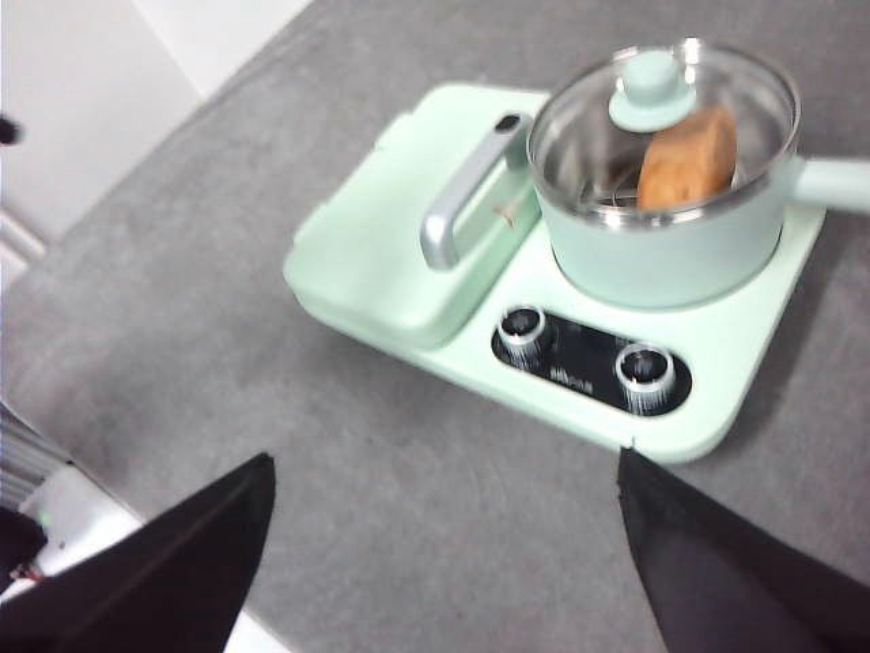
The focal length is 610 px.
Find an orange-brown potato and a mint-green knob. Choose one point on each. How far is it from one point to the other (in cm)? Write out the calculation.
Orange-brown potato: at (689, 157), depth: about 36.6 cm
Mint-green knob: at (654, 98), depth: about 35.0 cm
Gap in the image plane: about 3.9 cm
Depth gap = 36.6 - 35.0 = 1.6 cm
Total distance = sqrt(gap in the image plane^2 + depth gap^2) = sqrt(3.9^2 + 1.6^2) = 4.2 cm
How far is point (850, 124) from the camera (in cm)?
51.2
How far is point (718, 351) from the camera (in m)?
0.373
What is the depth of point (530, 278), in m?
0.454
